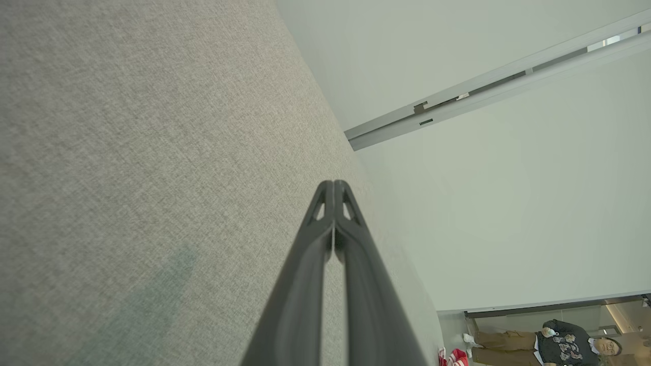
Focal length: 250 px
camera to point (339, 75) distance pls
641 millimeters
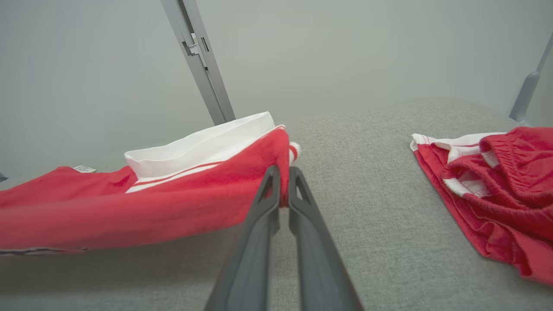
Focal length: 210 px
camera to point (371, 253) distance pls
164 millimeters
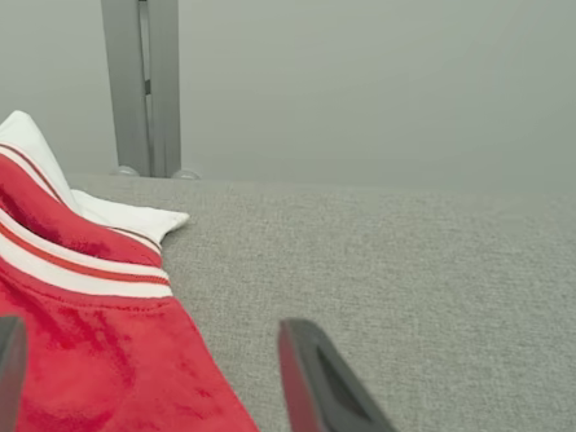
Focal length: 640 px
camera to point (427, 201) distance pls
412 millimeters
